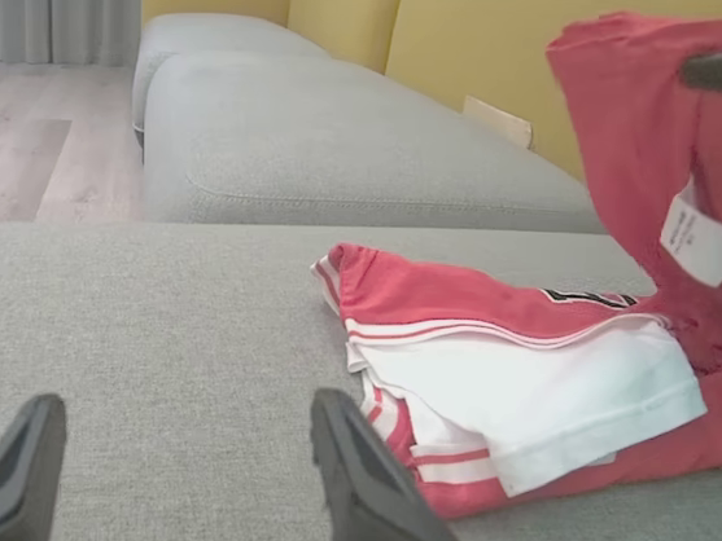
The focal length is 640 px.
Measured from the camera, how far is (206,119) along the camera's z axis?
3.126 feet

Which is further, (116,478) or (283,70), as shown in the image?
(283,70)

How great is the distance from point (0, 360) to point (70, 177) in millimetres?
1596

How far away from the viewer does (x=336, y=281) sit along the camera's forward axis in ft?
1.188

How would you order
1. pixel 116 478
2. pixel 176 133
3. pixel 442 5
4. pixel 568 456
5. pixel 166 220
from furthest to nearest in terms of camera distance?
pixel 442 5 → pixel 176 133 → pixel 166 220 → pixel 568 456 → pixel 116 478

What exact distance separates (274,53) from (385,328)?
1.512 metres

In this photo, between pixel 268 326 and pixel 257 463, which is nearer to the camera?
pixel 257 463

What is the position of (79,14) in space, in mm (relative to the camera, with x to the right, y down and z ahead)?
(-1537, -1446, 3434)

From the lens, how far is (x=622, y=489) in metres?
0.293

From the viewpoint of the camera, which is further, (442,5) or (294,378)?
(442,5)

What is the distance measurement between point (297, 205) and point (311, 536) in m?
0.535

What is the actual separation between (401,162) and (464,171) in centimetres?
7.7

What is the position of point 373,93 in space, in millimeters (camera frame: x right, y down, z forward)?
(15, -314, 1229)

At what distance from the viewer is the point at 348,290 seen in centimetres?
34.8

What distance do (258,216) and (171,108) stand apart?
49.9 centimetres

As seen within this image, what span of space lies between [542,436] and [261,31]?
2.166 metres

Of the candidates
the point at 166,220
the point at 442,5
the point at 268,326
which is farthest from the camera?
the point at 442,5

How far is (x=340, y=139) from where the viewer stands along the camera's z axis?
861 millimetres

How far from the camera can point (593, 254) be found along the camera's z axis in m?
0.559

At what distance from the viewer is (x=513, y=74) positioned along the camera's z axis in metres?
1.222

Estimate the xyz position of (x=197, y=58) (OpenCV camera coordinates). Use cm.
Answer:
(-36.4, -47.9, 144.6)

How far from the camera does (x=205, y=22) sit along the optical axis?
7.473 ft

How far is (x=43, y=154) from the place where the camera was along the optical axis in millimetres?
1872
